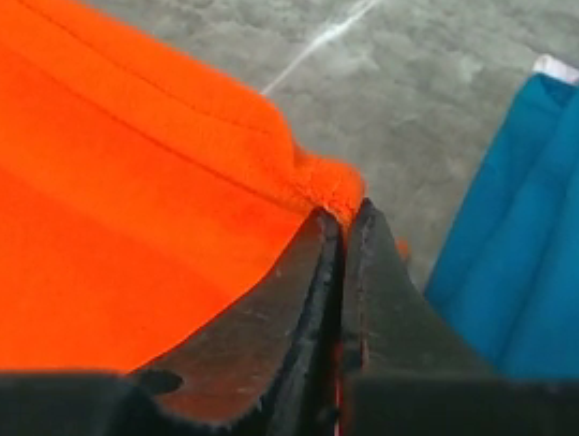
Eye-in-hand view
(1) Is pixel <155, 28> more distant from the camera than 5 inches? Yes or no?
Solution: Yes.
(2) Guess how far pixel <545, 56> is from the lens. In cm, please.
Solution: Approximately 23.6 centimeters.
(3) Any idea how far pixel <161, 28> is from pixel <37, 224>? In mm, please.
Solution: Approximately 64 millimeters.
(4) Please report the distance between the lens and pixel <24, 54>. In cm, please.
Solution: Approximately 20.1 centimeters.
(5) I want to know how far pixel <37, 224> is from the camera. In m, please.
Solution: Approximately 0.206 meters.
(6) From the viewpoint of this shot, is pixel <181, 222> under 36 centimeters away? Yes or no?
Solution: Yes.
